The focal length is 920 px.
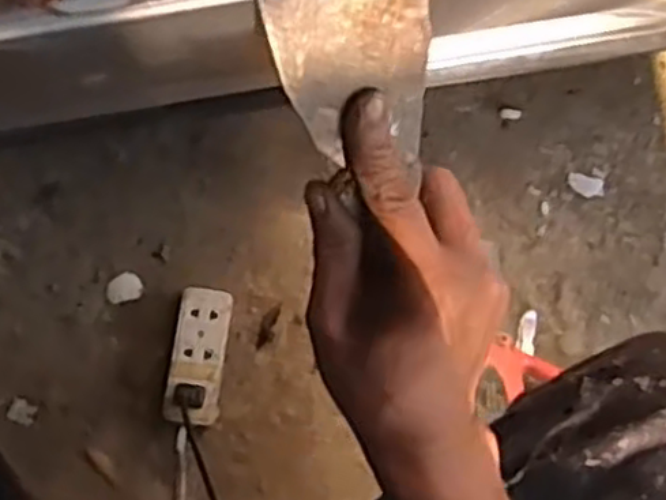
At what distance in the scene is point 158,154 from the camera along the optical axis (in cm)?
82.0

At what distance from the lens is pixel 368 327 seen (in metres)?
0.375

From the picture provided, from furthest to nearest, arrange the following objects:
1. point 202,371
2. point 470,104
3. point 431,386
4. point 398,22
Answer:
point 470,104, point 202,371, point 431,386, point 398,22

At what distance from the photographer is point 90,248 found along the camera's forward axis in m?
0.809

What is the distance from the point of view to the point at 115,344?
0.801m

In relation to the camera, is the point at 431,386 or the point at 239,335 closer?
the point at 431,386

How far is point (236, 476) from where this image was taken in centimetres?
77.7

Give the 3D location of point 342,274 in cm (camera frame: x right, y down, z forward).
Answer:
(0.4, 1.0, 38.0)

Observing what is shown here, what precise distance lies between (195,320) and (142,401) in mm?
88

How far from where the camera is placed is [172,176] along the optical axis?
816 millimetres

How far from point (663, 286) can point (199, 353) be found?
40.7 cm

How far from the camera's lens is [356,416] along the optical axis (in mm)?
390

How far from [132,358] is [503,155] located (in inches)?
14.90

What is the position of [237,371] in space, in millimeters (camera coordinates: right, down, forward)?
(-84, 106, 801)

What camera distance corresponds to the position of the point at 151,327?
31.58 inches

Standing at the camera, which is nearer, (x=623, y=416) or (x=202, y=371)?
(x=623, y=416)

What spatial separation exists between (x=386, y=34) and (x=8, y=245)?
1.852 ft

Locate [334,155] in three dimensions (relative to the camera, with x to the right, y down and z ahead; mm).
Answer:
(0, -38, 373)

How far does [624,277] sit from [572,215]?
0.227 ft

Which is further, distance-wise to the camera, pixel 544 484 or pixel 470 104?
pixel 470 104

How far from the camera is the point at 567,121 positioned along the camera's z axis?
0.846 meters

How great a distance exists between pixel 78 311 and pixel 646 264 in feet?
1.645

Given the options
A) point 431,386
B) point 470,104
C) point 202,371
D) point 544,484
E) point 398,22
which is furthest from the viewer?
point 470,104
